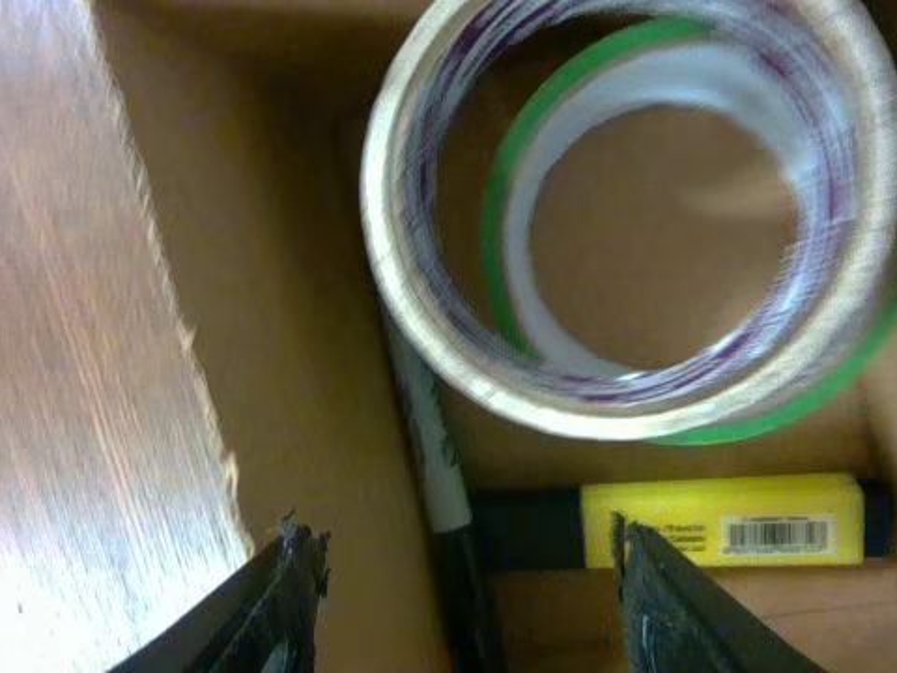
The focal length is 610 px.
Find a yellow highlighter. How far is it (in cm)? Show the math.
Location: (804, 520)
Edges: (475, 524), (892, 518)
Size in pixels = √((892 − 475)² + (524 − 518)²) = 417 px
Physical size ≈ 11.5 cm
Distance from the camera = focal length × physical size ÷ size in pixels = 610 × 11.5 ÷ 417 = 16.8 cm
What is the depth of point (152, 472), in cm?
21.7
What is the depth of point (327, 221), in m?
0.164
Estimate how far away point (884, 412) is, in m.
0.161
